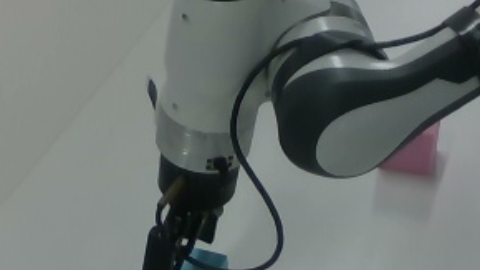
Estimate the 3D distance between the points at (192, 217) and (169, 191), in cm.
4.1
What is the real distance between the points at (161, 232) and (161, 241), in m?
0.008
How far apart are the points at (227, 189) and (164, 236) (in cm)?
7.1
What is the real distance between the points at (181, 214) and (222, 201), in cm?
4.0
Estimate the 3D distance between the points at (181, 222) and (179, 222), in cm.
0.3
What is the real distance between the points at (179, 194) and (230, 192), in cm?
5.0
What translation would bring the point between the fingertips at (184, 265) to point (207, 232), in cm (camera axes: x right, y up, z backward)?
2.4, 3.3, -1.8
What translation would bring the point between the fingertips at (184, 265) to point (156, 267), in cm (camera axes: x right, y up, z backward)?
-2.8, 0.3, 7.6
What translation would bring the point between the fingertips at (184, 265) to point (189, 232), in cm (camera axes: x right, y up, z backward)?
0.4, 3.6, 7.6
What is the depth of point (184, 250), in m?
0.959
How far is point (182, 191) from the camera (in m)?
0.913
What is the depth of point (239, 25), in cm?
78.0
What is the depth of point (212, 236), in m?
1.052
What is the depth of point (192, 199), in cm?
91.5
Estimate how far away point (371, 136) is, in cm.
76.0
